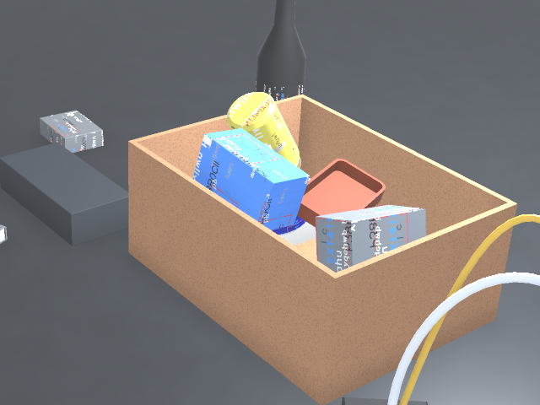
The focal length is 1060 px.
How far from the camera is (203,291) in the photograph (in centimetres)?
133.5

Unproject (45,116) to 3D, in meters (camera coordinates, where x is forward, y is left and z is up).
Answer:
(1.773, 0.374, 0.143)

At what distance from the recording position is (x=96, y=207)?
147.0cm

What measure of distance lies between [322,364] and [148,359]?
0.711ft

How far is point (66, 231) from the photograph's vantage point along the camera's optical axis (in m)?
1.472

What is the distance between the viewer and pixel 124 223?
4.970ft

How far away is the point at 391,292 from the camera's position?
3.921ft

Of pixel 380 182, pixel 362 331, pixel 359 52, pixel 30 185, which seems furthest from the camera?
pixel 359 52

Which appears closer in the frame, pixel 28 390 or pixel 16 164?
pixel 28 390

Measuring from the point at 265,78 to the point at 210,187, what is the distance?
13.81 inches

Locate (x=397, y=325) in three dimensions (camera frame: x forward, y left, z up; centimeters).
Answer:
(123.1, -14.8, -14.2)

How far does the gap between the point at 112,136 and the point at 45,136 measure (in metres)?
0.111

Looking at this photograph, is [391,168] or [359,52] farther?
[359,52]

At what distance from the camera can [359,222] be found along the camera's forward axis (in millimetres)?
1239

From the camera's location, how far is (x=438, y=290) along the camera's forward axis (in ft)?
4.123

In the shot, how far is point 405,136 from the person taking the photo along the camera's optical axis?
6.102 ft

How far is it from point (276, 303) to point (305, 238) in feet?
0.993

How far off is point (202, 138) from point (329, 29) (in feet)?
3.142

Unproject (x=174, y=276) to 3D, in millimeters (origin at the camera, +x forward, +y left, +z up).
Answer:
(1383, 124, -96)

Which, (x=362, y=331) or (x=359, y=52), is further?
(x=359, y=52)

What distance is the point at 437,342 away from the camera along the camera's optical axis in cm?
130.4

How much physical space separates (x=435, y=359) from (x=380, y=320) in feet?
0.416

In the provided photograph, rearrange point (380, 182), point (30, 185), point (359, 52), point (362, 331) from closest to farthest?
point (362, 331) → point (380, 182) → point (30, 185) → point (359, 52)
